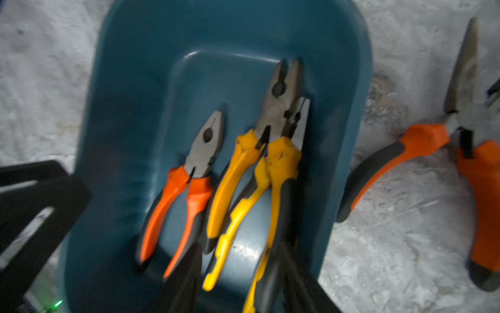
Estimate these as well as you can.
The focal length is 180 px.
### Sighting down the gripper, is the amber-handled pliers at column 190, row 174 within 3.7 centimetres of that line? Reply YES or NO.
NO.

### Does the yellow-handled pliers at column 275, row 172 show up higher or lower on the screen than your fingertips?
In the shot, the yellow-handled pliers at column 275, row 172 appears higher than the fingertips.

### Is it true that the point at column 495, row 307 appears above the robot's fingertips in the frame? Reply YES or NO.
NO.

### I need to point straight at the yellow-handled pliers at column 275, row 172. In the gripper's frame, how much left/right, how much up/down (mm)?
The in-plane displacement from the gripper axis to the yellow-handled pliers at column 275, row 172 amounts to 22 millimetres right and 21 millimetres up.

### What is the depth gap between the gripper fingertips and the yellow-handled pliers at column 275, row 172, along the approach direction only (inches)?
Estimated 1.7 inches.

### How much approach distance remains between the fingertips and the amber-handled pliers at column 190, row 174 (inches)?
Still 2.8 inches.

